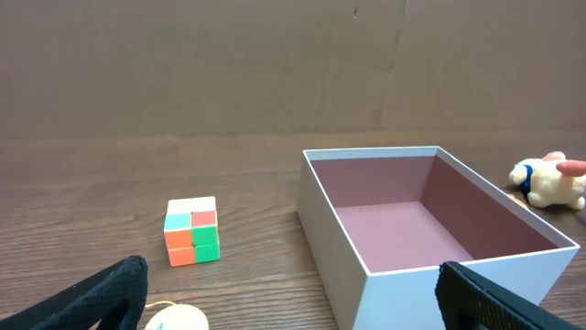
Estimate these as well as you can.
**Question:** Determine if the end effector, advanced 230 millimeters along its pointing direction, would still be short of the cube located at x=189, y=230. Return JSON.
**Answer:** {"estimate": false}

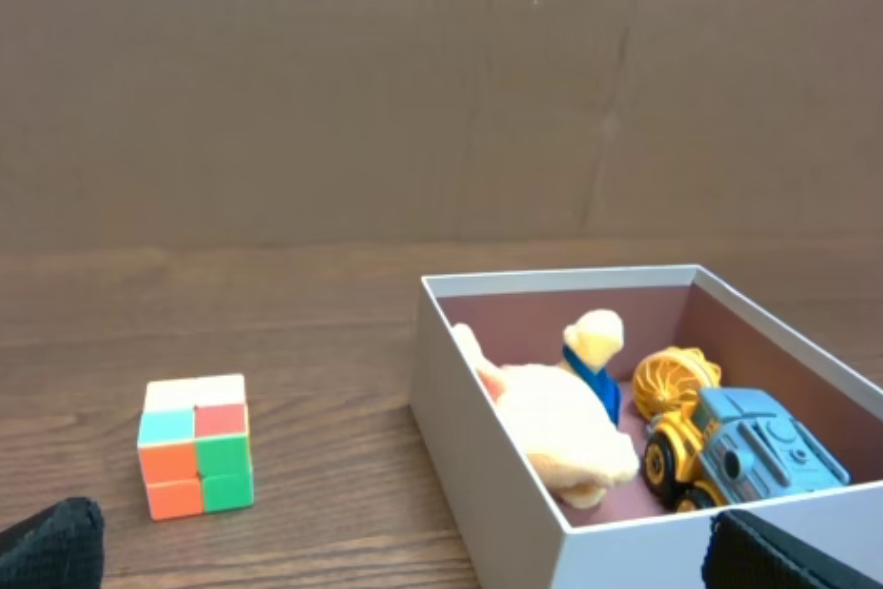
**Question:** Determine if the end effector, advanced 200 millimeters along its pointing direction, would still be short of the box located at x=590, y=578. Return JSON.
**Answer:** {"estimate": false}

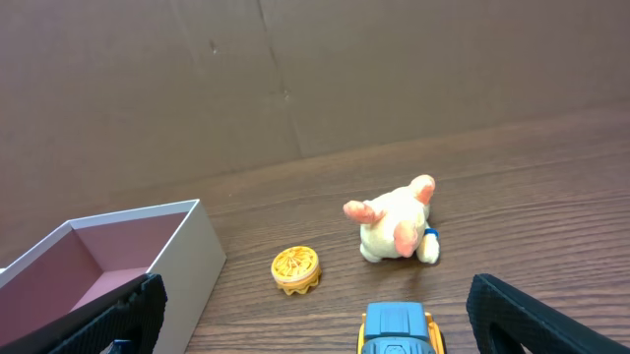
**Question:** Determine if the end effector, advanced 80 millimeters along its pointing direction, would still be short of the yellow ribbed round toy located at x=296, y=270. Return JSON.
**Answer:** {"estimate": true}

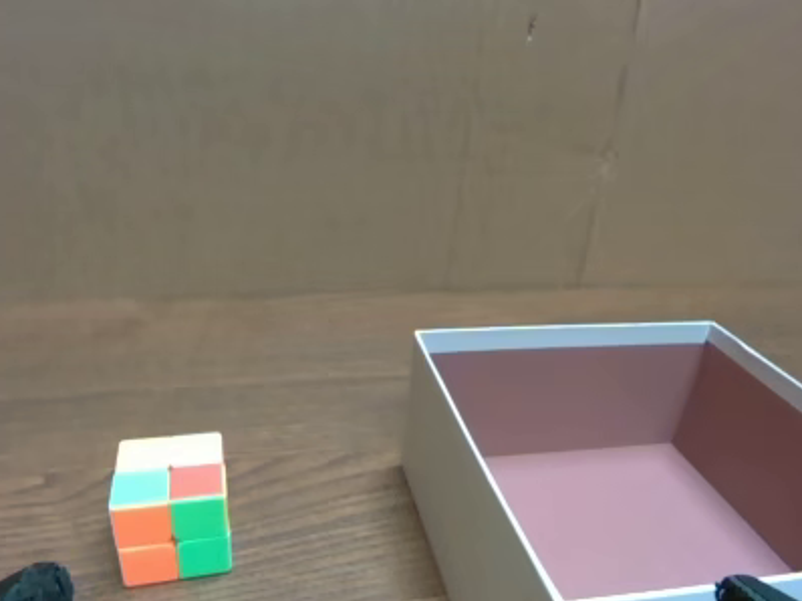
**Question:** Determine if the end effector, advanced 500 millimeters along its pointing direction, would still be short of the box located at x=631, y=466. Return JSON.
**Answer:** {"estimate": false}

